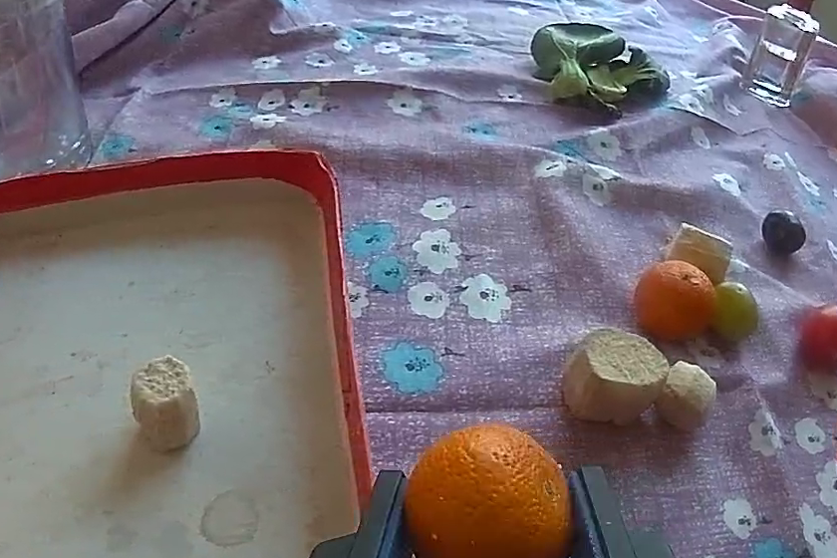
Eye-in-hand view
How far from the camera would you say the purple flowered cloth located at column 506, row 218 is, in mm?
Close to 309 mm.

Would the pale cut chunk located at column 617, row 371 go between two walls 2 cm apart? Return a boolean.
False

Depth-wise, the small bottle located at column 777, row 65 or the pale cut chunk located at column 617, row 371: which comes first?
The pale cut chunk is closest.

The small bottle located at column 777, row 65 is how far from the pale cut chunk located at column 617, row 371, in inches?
Somewhere around 17.5 in.

